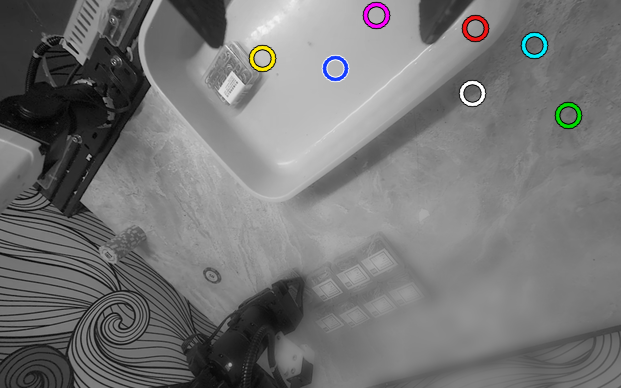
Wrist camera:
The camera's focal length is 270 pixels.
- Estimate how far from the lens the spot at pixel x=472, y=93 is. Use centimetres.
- The distance between the lens and the spot at pixel x=472, y=93 is 30.8 cm.
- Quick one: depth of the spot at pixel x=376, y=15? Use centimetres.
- Seen from the camera, the spot at pixel x=376, y=15 lies at a depth of 29.5 cm.
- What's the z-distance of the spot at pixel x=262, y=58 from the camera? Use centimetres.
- The depth of the spot at pixel x=262, y=58 is 34.7 cm.
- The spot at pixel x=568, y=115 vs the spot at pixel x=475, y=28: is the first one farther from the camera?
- Yes
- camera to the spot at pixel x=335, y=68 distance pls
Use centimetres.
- The z-distance from the camera to the spot at pixel x=335, y=68 is 33.0 cm.
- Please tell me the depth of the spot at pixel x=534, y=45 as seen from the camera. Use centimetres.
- The distance from the camera to the spot at pixel x=534, y=45 comes out to 27.4 cm.
